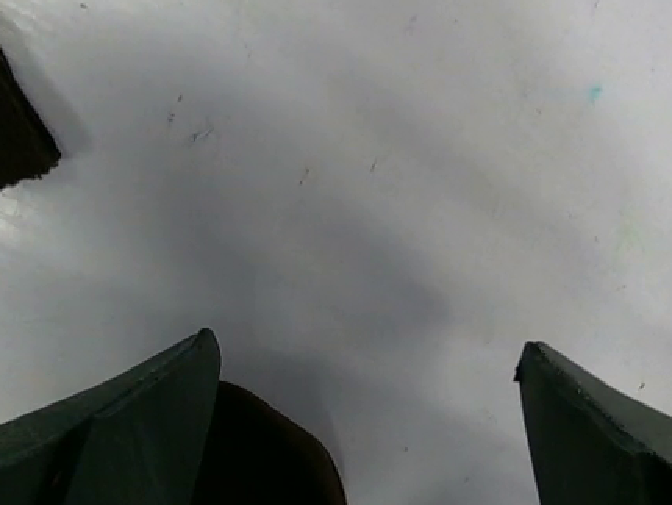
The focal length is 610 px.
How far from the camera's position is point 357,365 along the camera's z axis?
20.2 centimetres

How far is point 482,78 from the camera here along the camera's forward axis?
0.18 m

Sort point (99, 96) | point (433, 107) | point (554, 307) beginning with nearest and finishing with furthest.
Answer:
point (99, 96)
point (433, 107)
point (554, 307)

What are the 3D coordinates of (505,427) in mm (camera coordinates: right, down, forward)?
(67, 69, 232)

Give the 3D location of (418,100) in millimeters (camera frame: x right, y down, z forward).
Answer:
(24, -45, 181)

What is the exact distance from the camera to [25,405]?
0.17 m

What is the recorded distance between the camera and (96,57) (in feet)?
0.50

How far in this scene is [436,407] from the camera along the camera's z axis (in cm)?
21.8

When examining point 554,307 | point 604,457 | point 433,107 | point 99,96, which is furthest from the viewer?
point 554,307

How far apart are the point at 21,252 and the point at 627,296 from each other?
20.7 centimetres

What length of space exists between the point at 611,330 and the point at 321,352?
121 mm

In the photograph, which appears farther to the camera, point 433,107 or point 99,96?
point 433,107

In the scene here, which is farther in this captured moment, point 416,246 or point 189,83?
point 416,246

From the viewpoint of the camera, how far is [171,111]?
0.16m

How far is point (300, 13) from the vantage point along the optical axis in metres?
0.16

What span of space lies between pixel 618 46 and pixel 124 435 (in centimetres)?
18.6

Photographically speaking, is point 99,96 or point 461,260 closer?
point 99,96

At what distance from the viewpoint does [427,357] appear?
210 mm

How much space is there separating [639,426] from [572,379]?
0.02 meters

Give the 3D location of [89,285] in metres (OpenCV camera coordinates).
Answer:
(-0.065, 0.009, 0.169)

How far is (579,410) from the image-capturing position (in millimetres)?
98

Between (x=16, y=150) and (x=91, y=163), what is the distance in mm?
19

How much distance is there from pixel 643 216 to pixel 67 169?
0.632ft
